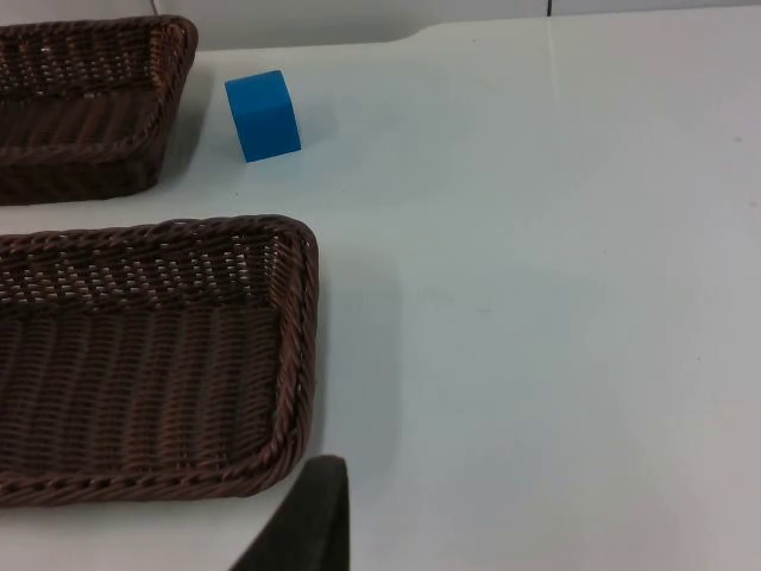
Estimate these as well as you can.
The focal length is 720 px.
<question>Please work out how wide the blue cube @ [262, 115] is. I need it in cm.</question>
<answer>About 4.9 centimetres across.</answer>
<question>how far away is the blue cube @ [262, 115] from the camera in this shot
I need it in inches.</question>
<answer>It's 23.2 inches away.</answer>
